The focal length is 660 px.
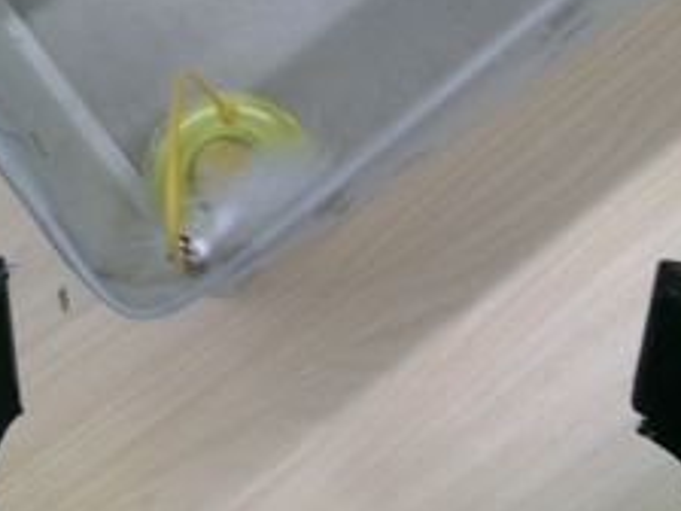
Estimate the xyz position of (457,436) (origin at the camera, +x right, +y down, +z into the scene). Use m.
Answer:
(0.064, 0.101, 0.379)

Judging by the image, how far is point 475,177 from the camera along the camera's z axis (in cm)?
38.4

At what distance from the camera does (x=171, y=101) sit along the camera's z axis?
0.377 m

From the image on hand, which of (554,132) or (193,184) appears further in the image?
(554,132)

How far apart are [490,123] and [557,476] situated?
20.0 cm

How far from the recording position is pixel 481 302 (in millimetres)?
382

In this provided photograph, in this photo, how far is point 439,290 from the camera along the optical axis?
1.251 feet

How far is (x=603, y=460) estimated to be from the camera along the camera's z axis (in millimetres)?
381

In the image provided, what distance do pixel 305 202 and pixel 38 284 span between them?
25.7 centimetres

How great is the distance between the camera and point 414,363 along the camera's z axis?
0.380m

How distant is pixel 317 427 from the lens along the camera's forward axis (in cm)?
37.7

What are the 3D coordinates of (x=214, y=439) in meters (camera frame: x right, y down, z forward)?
(-0.073, 0.106, 0.375)

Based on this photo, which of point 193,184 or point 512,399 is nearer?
point 193,184

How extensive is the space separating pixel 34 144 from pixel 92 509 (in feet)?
0.786

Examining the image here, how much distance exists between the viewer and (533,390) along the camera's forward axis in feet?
1.249

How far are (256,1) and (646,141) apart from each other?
0.234 m

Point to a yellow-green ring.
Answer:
(266, 126)
